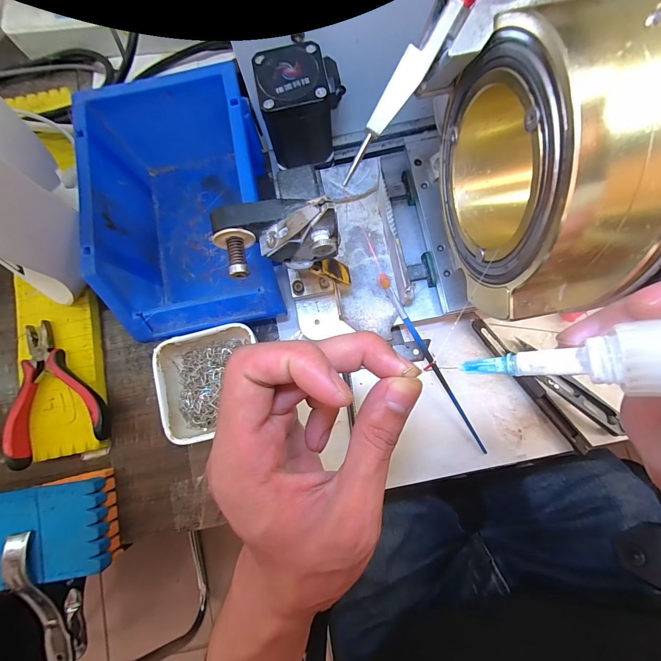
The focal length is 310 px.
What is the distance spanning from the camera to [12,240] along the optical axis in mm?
193

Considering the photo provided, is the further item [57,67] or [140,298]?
[57,67]

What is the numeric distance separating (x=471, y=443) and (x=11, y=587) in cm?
36.9

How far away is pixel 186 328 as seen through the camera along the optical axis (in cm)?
24.6

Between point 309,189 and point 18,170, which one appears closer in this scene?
point 309,189

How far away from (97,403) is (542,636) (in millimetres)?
442

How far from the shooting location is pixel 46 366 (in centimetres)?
26.1

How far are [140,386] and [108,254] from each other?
0.389 feet

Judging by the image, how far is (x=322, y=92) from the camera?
180mm

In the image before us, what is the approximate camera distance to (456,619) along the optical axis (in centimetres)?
30.6

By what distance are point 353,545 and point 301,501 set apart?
2.3 centimetres

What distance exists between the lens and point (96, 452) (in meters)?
0.264

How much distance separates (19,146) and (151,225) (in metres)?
0.106

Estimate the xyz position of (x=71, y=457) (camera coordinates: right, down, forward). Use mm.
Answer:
(-223, 109, 268)

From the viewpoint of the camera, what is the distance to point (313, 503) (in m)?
0.120

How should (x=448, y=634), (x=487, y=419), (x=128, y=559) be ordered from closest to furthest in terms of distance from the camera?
(x=487, y=419) < (x=448, y=634) < (x=128, y=559)

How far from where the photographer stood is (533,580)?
312mm

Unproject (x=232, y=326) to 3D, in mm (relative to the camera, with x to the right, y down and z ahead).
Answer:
(-77, -3, 245)

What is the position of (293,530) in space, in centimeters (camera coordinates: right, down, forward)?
(-1.4, 7.4, 11.6)

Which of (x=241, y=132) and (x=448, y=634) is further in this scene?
(x=448, y=634)

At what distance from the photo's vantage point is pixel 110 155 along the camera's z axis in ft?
0.782

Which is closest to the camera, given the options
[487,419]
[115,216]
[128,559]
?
[115,216]

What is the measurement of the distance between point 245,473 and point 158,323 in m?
0.176
